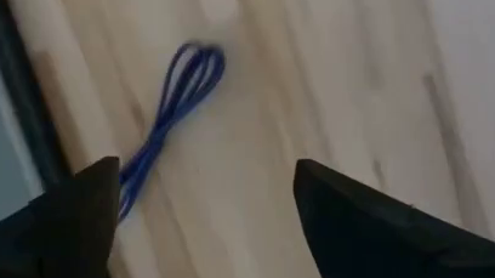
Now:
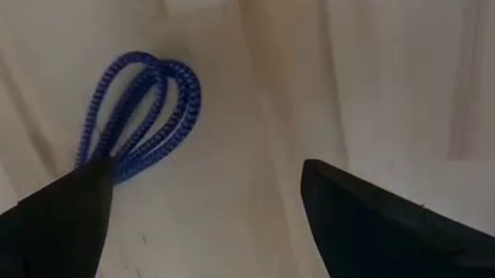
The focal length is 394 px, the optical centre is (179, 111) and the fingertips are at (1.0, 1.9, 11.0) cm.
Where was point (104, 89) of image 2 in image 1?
[172, 68]
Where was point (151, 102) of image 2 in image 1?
[198, 74]
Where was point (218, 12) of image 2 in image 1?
[234, 22]
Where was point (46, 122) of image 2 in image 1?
[141, 96]
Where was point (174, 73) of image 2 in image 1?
[212, 53]
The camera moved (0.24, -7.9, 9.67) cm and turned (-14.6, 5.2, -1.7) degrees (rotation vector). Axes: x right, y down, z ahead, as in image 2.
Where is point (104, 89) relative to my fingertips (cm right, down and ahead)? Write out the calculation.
Match in image 1: (172, 68)
Lens distortion: small
Without the rotation = (172, 68) rotated by (14.6, -5.2, 1.7) degrees = (137, -40)
Parallax in y = -40 − 89 = -129 px
Pixels from centre = -40 − 111 = -151 px
Depth = (focal length × move down − pixels from centre × move ahead) / parallax = (394 × (-7.9) − (-151) × 9.67) / (-129) = (-3112.6 − (-1460.17)) / (-129) = -1652.43 / (-129) = 12.8 cm
Right of the camera = (x − centre x) × depth / focal length = (104 − 179) × 12.8 / 394 = -2.4 cm
Down from the camera = (y − centre y) × depth / focal length = (89 − 111) × 12.8 / 394 = -0.7 cm
Offset = (right, down, depth) − fingertips = (-2.4, -0.7, 12.8) − (1.0, 1.9, 11.0) = (-3.4, -2.6, 1.8) cm
Between the fingers? no
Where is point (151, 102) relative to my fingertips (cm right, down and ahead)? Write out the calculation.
Match in image 1: (198, 74)
Lens distortion: small
Without the rotation = (198, 74) rotated by (14.6, -5.2, 1.7) degrees = (165, -32)
Parallax in y = -32 − 102 = -134 px
Pixels from centre = -32 − 111 = -143 px
Depth = (focal length × move down − pixels from centre × move ahead) / parallax = (394 × (-7.9) − (-143) × 9.67) / (-134) = (-3112.6 − (-1382.81)) / (-134) = -1729.79 / (-134) = 12.9 cm
Right of the camera = (x − centre x) × depth / focal length = (151 − 179) × 12.9 / 394 = -0.9 cm
Down from the camera = (y − centre y) × depth / focal length = (102 − 111) × 12.9 / 394 = -0.3 cm
Offset = (right, down, depth) − fingertips = (-0.9, -0.3, 12.9) − (1.0, 1.9, 11.0) = (-1.9, -2.2, 1.9) cm
Between the fingers? no
